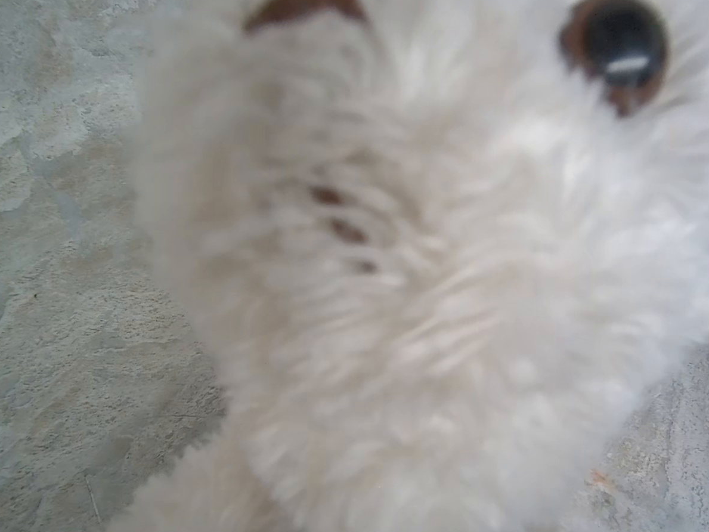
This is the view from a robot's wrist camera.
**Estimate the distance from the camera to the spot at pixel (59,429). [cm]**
The spot at pixel (59,429) sits 21.0 cm from the camera.

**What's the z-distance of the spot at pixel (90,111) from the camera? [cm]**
The spot at pixel (90,111) appears at a camera distance of 29.3 cm.

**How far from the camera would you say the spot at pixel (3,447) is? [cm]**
From the lens, the spot at pixel (3,447) is about 20.3 cm away.

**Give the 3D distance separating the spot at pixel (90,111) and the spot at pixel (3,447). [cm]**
Going straight from the spot at pixel (90,111) to the spot at pixel (3,447) covers 20.1 cm.

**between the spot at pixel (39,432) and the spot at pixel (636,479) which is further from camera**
Ranking the spot at pixel (39,432) and the spot at pixel (636,479) by depth, the farther comes out as the spot at pixel (636,479).

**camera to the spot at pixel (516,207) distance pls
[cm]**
From where the picture was taken, the spot at pixel (516,207) is about 5.2 cm away.

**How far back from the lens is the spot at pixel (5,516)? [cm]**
The spot at pixel (5,516) appears at a camera distance of 19.1 cm.

